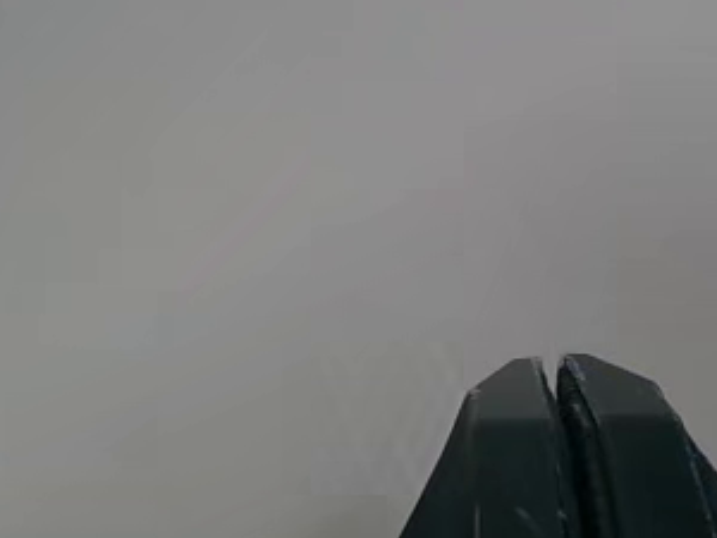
[INFO] camera-to-point at x=598, y=536 distance: 0.065m
[INFO] estimated 3D distance, the point at x=574, y=467 to the point at x=598, y=536: 0.008m
[INFO] the point at x=574, y=467 range from camera: 0.073m
[INFO] Euclidean distance the point at x=689, y=536 to the point at x=479, y=400: 0.023m
[INFO] the point at x=684, y=517 distance from viewpoint: 0.065m
[INFO] the point at x=605, y=426 z distance from camera: 0.073m
